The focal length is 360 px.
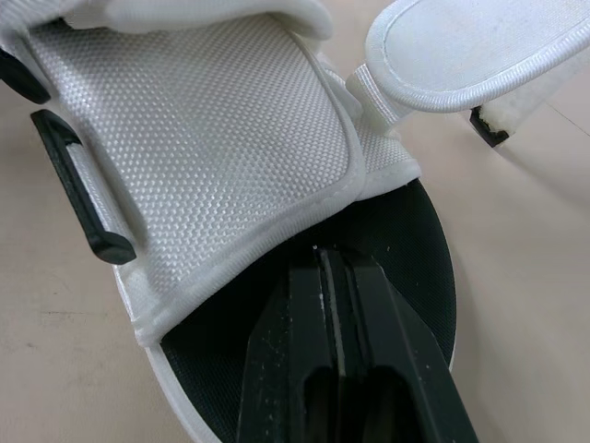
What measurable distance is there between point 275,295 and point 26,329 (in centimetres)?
9.2

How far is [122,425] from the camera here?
99 millimetres

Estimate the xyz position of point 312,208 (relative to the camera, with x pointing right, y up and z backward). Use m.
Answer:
(0.004, 0.003, -0.084)

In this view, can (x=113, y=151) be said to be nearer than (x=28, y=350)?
Yes

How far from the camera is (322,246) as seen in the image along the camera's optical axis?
103 mm

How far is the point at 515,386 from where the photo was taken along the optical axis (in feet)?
0.375

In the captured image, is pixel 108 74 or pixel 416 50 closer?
pixel 108 74

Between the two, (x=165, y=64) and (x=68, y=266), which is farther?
(x=68, y=266)

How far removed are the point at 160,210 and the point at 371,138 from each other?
2.81 inches

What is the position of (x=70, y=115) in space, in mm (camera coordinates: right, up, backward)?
(-48, 22, -76)

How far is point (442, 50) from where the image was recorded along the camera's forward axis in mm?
107

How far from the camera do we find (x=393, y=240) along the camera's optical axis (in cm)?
11.2

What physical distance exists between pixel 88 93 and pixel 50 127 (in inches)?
0.41

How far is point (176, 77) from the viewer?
0.082 metres

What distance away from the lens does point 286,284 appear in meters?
0.071

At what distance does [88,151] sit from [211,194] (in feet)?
0.089

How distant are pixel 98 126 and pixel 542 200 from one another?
0.195 meters

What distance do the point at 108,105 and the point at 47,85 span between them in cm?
1.4

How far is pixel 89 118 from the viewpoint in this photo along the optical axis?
0.248 ft

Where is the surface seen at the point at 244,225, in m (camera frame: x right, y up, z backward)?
(-0.011, -0.001, -0.077)

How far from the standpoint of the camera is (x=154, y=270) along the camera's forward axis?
7.7 centimetres
